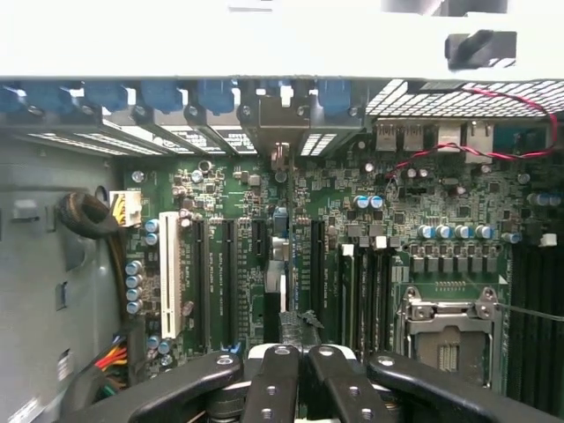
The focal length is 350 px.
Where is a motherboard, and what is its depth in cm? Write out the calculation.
Location: (390, 257)
Edge pixels: (128, 247), (513, 265)
Size in the image = sqrt((513 - 128)**2 + (265 - 247)**2) = 385 px
True size ~ 27.4 cm
Distance from the camera = focal length * true size / size in the image = 350 * 27.4 / 385 = 24.9 cm
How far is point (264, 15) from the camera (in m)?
0.090
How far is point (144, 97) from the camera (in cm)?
12.1
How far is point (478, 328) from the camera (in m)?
0.244
